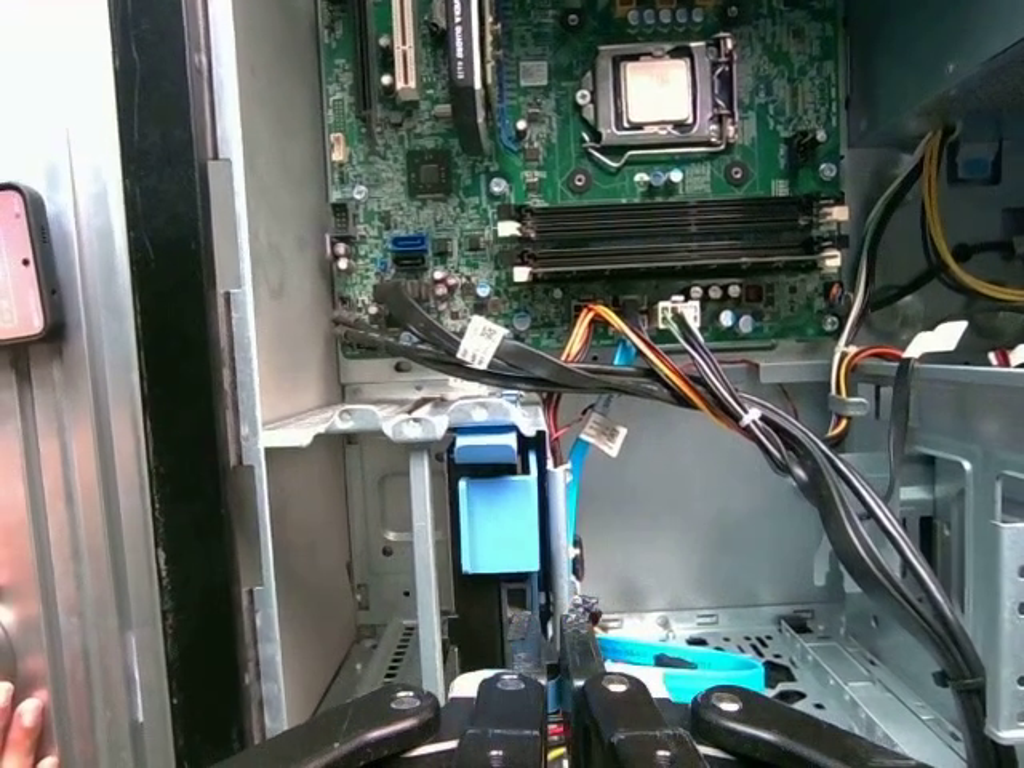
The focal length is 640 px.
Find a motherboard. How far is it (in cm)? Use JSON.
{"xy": [541, 159], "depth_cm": 30.1}
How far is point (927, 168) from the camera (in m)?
0.281
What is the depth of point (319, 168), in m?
0.296
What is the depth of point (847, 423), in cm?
27.9
